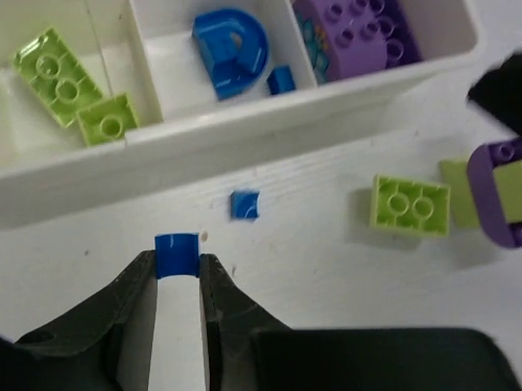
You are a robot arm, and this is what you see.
Edge to edge, how wide is the small blue brick at column 243, row 200, in millimetres?
Answer:
16 mm
Give me the range from the camera to the lime green brick at column 515, row 175. Use millimetres.
Answer:
220 mm
